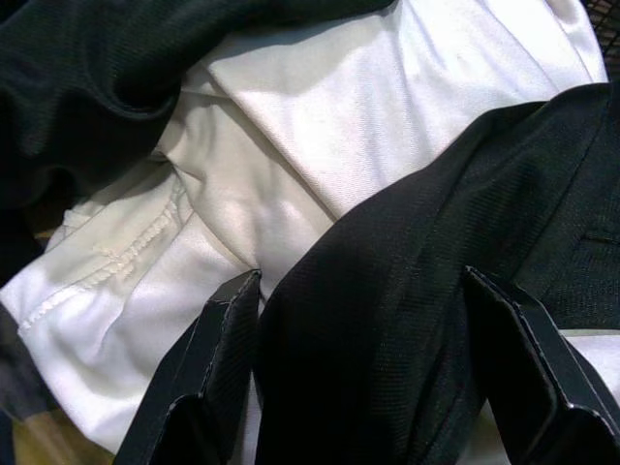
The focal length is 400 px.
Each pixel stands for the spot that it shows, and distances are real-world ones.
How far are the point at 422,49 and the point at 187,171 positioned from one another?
87mm

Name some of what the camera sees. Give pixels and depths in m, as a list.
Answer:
- black cloth [387, 291]: 0.090 m

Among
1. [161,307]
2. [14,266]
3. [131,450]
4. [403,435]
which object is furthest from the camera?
[14,266]

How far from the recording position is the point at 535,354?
7.3 cm

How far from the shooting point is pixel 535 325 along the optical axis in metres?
0.077

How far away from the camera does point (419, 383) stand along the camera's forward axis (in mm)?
89

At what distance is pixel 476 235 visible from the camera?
101 mm

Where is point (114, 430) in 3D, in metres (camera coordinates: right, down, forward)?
(-0.055, 0.056, 0.109)

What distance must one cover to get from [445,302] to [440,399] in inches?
0.88

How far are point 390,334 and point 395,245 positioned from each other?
2.1 cm

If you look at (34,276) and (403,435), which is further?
(34,276)

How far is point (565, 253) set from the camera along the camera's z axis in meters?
0.106

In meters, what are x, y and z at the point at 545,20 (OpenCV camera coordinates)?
(0.101, -0.092, 0.170)

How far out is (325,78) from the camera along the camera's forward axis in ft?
0.389

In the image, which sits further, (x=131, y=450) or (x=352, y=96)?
(x=352, y=96)

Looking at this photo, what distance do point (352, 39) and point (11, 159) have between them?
107mm

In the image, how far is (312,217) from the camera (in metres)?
0.112

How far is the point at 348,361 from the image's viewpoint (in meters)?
0.090
